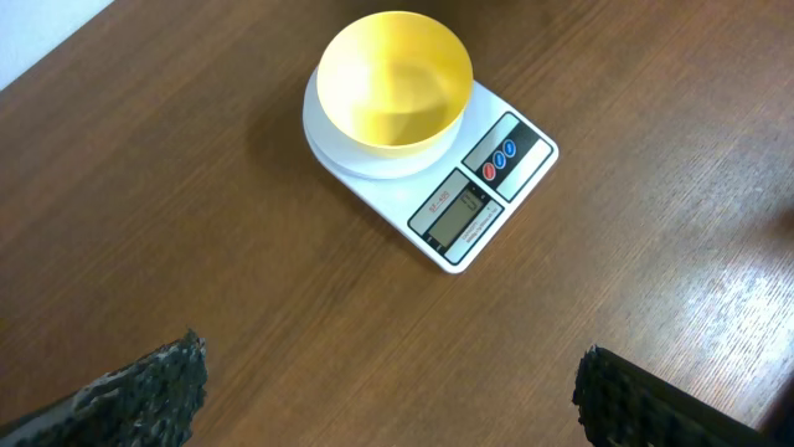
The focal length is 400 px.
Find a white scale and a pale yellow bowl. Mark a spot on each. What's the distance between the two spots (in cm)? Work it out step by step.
White scale: at (448, 193), depth ≈ 34.8 cm
Pale yellow bowl: at (395, 76), depth ≈ 35.5 cm
Offset across the image ≈ 11.3 cm
Depth offset = 35.5 − 34.8 = 0.7 cm
Distance = √(offset across the image² + depth offset²) = √(11.3² + 0.7²) = 11.3 cm
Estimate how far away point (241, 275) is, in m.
0.359
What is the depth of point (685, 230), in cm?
35.2
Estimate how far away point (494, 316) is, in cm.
34.0
